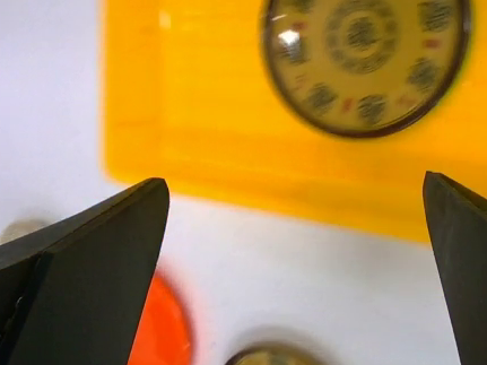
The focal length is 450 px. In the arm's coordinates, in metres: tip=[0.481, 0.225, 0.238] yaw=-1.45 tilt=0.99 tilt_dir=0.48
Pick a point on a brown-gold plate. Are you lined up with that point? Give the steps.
Brown-gold plate: at (365, 31)
Going straight down, the gripper lands at: (431, 160)
Offset right in the image ≈ -0.037 m
Offset up in the image ≈ 0.089 m
Image right, in the arm's axes = (cos(yaw), sin(yaw)) = (cos(-1.45), sin(-1.45)) = (0.121, -0.993)
Image up, in the arm's axes = (-sin(yaw), cos(yaw)) = (0.993, 0.121)
Move = offset right * image right + offset up * image up = -0.037 * (0.121, -0.993) + 0.089 * (0.993, 0.121) = (0.084, 0.048) m
Target = tip + move = (0.481, 0.225) + (0.084, 0.048) = (0.565, 0.273) m
Length of the move = sqrt(0.084^2 + 0.048^2) = 0.097 m
Lined up (within 0.02 m)? 0.097 >= 0.02, so no
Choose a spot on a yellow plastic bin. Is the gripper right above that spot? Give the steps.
Yellow plastic bin: at (218, 23)
Going straight down, the gripper lands at: (431, 160)
Offset right in the image ≈ -0.179 m
Offset up in the image ≈ 0.117 m
Image right, in the arm's axes = (cos(yaw), sin(yaw)) = (cos(-1.45), sin(-1.45)) = (0.121, -0.993)
Image up, in the arm's axes = (-sin(yaw), cos(yaw)) = (0.993, 0.121)
Move = offset right * image right + offset up * image up = -0.179 * (0.121, -0.993) + 0.117 * (0.993, 0.121) = (0.095, 0.192) m
Target = tip + move = (0.481, 0.225) + (0.095, 0.192) = (0.576, 0.417) m
Length of the move = sqrt(0.095^2 + 0.192^2) = 0.214 m
Lined up (within 0.02 m)? 0.214 >= 0.02, so no
